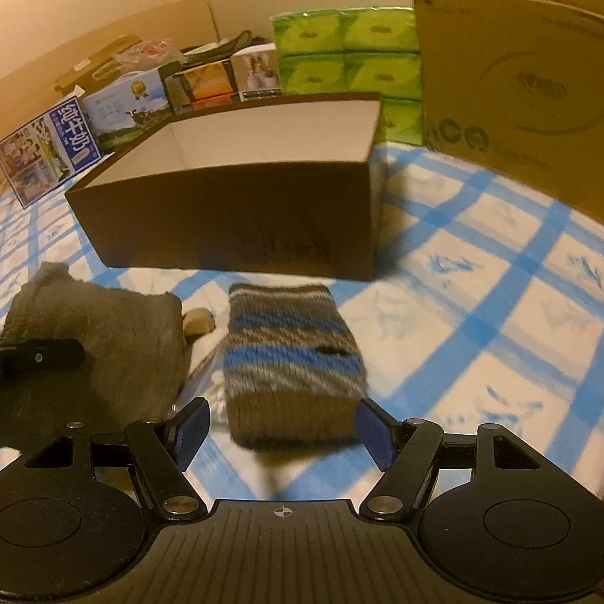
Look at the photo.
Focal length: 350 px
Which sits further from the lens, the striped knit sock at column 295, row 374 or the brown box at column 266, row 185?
The brown box.
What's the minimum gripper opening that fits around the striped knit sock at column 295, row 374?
3.7 in wide.
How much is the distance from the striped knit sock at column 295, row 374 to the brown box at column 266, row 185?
It comes to 5.9 in.
